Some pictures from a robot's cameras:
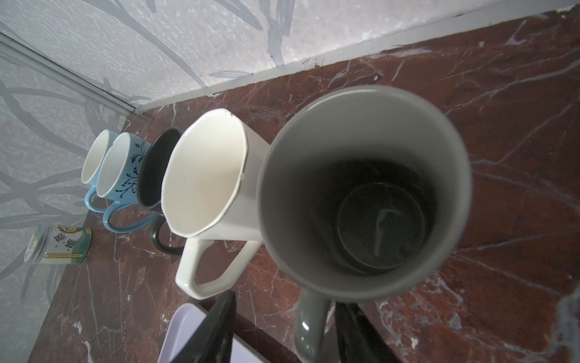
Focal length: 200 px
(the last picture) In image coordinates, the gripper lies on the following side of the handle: right.
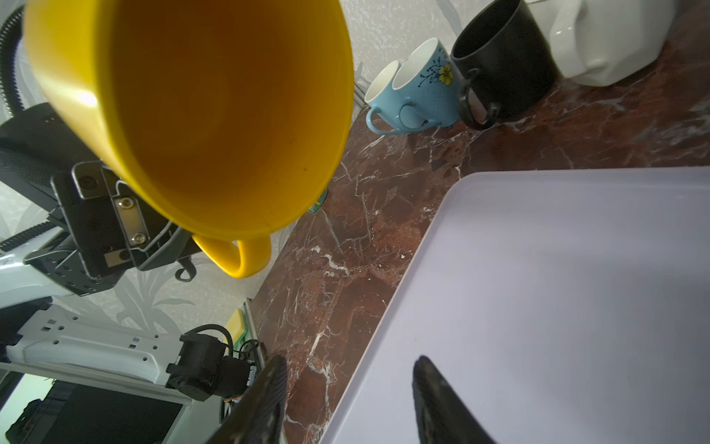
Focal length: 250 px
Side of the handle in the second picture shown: right.
